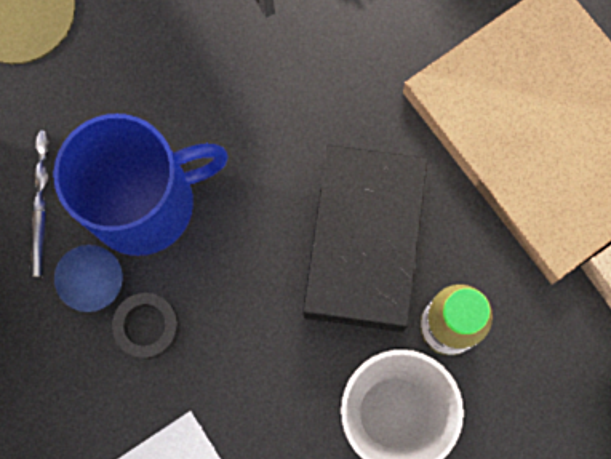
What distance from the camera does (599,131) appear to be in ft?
2.728

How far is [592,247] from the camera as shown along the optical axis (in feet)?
2.674

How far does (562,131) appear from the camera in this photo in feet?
2.730

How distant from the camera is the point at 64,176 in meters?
0.771

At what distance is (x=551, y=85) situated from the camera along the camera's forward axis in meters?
0.839

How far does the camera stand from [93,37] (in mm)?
884

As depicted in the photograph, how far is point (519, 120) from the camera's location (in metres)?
0.835
